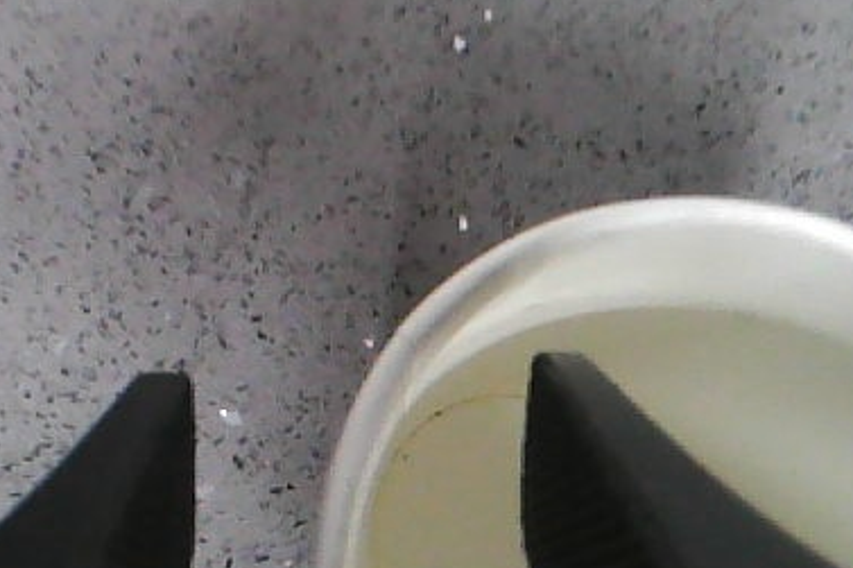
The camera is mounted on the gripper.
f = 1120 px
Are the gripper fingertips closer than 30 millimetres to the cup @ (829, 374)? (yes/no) No
